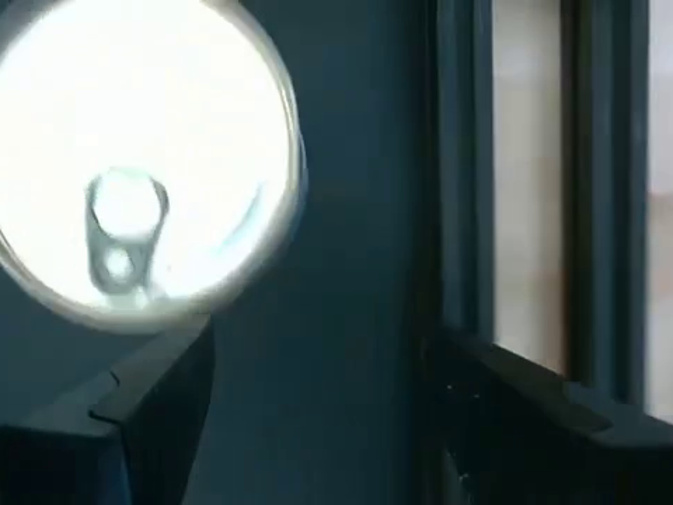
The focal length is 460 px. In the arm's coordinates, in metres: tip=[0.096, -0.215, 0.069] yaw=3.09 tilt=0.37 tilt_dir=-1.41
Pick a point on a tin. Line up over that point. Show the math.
Tin: pixel (129, 139)
Where the gripper would land: (325, 301)
Error right in the picture: about -0.050 m
Error up in the picture: about 0.048 m
Picture right, in the arm's axes = (cos(yaw), sin(yaw)) = (cos(3.09), sin(3.09)) = (-0.999, 0.052)
Picture up, in the arm's axes = (-sin(yaw), cos(yaw)) = (-0.052, -0.999)
Move = error right * picture right + error up * picture up = -0.050 * (-0.999, 0.052) + 0.048 * (-0.052, -0.999) = (0.047, -0.051) m
Goal = tip + move = (0.096, -0.215) + (0.047, -0.051) = (0.143, -0.266) m
Distance to move = sqrt(0.047^2 + (-0.051)^2) = 0.069 m
Lined up already (within 0.02 m)? 0.069 >= 0.02, so no
